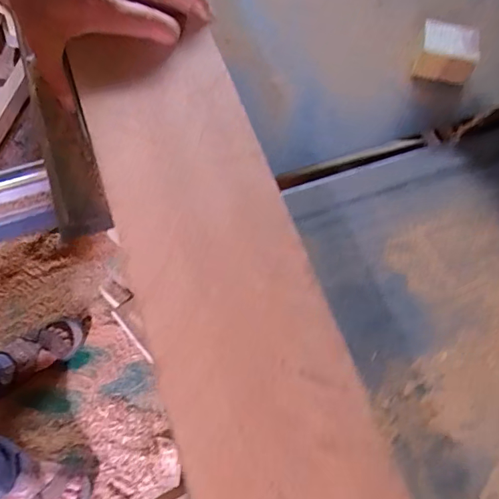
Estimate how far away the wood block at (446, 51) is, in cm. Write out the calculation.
Edge pixels: (419, 46), (479, 58)
True span ~ 6.1 cm
Span in pixels = sqrt((479 - 419)**2 + (58 - 46)**2) = 61 px
Focal length ~ 420 px
Depth = focal length * true span / span in pixels = 420 * 6.1 / 61 = 42.0 cm
